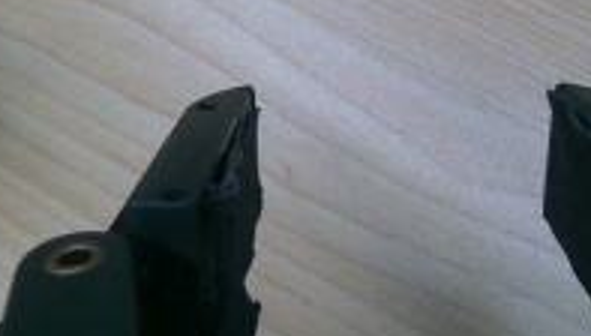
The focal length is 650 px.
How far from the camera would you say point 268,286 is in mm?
143

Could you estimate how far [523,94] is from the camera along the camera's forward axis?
6.00 inches

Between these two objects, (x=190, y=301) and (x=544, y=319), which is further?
(x=544, y=319)

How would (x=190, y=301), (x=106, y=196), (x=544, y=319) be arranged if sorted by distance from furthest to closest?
1. (x=106, y=196)
2. (x=544, y=319)
3. (x=190, y=301)

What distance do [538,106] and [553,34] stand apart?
2.1 cm

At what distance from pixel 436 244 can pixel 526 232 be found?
0.02 m

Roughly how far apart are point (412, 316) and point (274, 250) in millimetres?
33

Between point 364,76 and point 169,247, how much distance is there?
0.10 meters

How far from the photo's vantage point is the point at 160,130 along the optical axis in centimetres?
16.0

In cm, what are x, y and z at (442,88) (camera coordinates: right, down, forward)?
(3.6, -1.9, 15.5)

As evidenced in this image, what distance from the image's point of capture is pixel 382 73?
15.9 cm

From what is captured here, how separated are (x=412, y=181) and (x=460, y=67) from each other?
0.106ft

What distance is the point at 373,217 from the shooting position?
146 mm

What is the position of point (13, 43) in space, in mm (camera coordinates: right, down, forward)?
(-74, -33, 174)

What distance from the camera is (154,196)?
0.07 meters

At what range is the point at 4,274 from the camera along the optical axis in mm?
151

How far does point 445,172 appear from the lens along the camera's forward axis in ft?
0.48

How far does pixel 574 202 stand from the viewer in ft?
0.30

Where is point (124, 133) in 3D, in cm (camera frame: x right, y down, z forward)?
(-4.1, -0.9, 16.0)

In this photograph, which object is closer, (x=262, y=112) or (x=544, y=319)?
(x=544, y=319)

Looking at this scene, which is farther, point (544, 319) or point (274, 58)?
point (274, 58)

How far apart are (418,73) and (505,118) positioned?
0.02 m

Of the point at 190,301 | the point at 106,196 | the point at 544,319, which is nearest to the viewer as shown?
the point at 190,301
